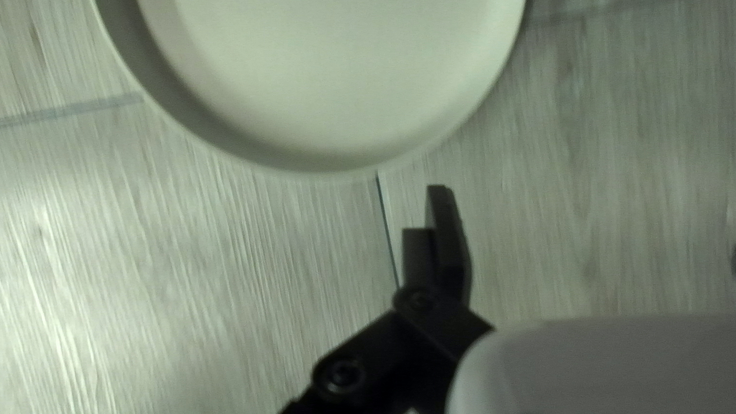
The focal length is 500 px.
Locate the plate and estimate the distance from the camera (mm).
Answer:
(322, 57), 320 mm

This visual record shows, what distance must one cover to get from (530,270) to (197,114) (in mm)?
249

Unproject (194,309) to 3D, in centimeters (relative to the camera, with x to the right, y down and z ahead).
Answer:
(-11.6, 6.9, 34.5)

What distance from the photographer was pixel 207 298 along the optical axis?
1.129ft

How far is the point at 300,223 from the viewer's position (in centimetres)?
34.1

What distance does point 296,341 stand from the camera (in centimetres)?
35.6

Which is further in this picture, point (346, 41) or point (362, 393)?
point (346, 41)

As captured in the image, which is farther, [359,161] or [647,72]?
[647,72]

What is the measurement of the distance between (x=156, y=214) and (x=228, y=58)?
0.360 feet

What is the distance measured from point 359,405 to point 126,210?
0.280m

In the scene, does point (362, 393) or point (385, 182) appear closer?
point (362, 393)

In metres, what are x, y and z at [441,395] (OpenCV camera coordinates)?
(0.016, 0.041, 0.109)

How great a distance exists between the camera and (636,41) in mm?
338

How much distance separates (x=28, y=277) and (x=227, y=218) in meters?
0.129

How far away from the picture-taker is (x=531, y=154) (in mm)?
346

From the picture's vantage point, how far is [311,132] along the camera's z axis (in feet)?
1.073

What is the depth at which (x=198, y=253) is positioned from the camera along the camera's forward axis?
0.338 metres

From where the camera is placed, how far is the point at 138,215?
33.0 centimetres
